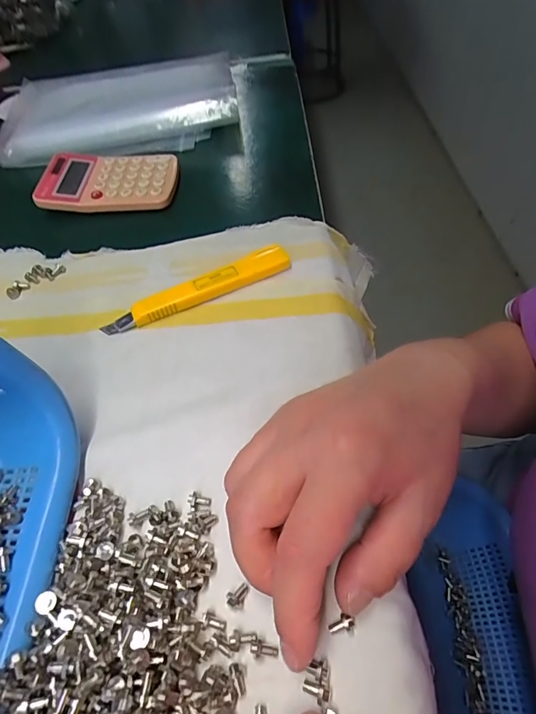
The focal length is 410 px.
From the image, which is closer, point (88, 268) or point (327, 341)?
point (327, 341)

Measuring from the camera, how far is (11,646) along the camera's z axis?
0.17 meters

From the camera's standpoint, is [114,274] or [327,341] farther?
[114,274]

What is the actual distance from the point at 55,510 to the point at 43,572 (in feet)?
0.09

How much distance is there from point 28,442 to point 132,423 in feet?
0.17

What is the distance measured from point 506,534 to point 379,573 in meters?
0.23

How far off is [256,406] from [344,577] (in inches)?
3.81

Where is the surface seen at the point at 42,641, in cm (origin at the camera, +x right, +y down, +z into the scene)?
(-9.3, 11.8, 17.1)

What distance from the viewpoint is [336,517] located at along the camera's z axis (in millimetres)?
150

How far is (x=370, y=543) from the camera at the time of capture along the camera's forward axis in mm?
169

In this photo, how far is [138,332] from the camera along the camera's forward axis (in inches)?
10.70

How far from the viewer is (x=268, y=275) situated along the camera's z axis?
28.6 centimetres

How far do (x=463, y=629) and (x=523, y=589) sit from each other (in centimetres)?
15.1

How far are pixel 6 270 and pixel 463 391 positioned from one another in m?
0.33

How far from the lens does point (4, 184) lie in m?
0.41

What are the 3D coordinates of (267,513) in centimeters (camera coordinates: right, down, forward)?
(0.0, 6.1, 16.2)

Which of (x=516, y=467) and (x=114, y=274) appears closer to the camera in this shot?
(x=114, y=274)

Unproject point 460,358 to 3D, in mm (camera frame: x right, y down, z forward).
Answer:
(100, 1, 214)

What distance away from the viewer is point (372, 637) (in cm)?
16.8

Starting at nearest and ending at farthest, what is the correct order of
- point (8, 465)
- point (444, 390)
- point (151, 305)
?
1. point (444, 390)
2. point (8, 465)
3. point (151, 305)

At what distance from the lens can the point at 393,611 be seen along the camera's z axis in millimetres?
173

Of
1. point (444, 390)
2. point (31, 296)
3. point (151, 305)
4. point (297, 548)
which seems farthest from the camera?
point (31, 296)

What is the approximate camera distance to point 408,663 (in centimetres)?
16.3
